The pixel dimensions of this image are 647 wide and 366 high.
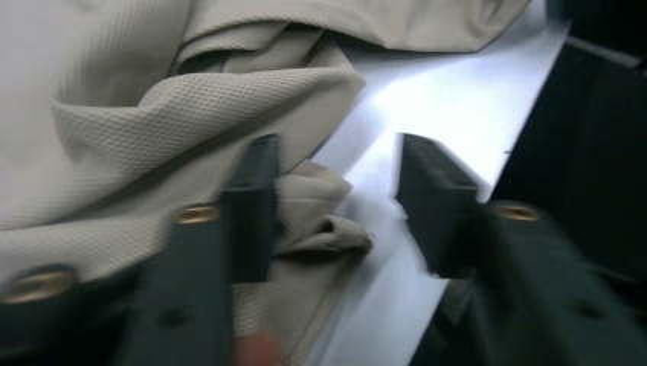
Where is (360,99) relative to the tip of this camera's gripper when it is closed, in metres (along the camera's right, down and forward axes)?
(0.010, -0.029, 0.026)

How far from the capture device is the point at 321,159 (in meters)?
0.117

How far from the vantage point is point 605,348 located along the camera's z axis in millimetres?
44

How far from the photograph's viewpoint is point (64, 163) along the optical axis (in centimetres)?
11.5

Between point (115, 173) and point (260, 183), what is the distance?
58 mm

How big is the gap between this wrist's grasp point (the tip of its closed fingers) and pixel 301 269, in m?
0.034

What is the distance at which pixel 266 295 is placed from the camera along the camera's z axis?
0.297ft

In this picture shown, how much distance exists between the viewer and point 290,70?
4.68 inches

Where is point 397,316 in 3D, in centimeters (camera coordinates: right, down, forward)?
(2.1, 3.8, 9.4)

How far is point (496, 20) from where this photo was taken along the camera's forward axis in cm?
15.9

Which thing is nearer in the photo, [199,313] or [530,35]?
[199,313]

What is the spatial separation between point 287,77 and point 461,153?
2.66 inches

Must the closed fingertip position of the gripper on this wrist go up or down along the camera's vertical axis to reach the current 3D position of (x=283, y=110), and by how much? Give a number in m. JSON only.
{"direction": "up", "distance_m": 0.022}

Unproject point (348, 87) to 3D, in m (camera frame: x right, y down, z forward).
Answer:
(0.010, -0.037, 0.127)

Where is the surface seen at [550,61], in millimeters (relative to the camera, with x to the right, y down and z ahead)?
(104, -56, 151)

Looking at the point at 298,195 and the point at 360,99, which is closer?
the point at 298,195

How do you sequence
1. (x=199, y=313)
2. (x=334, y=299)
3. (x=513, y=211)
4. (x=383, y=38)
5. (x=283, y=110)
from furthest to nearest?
(x=383, y=38) > (x=283, y=110) > (x=334, y=299) > (x=513, y=211) > (x=199, y=313)

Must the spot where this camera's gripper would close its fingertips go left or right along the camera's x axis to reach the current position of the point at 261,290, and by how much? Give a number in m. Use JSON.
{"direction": "left", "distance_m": 0.022}

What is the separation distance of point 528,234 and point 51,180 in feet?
0.468

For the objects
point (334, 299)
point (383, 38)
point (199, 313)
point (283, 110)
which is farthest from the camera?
point (383, 38)

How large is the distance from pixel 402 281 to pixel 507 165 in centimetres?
6.3

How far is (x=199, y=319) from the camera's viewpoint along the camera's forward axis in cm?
5.0

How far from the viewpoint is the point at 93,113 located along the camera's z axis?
0.099 metres

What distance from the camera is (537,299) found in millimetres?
51

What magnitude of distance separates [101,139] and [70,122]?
10mm

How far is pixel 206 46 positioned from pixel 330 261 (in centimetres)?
9.6
